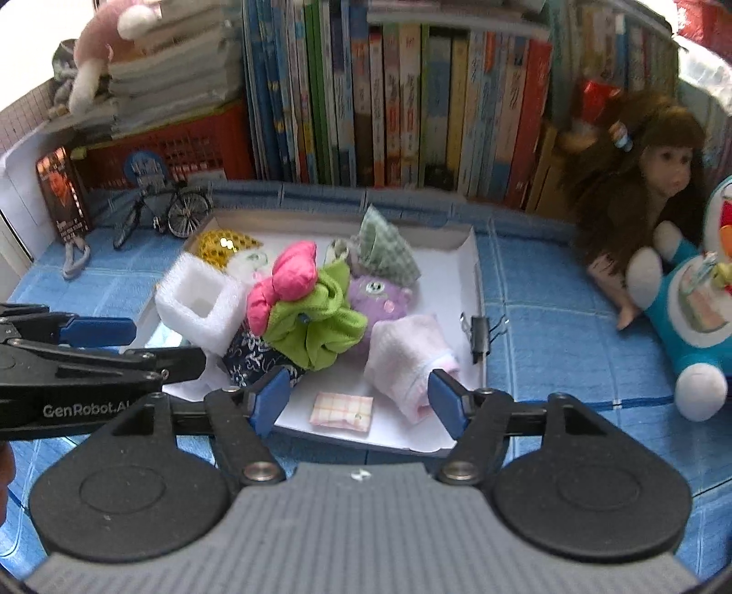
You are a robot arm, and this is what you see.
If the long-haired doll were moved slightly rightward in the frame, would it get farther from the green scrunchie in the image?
yes
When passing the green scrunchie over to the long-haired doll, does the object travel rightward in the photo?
yes
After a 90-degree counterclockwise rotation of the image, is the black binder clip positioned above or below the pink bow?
above
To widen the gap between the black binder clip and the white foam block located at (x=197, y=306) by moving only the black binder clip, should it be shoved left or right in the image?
right
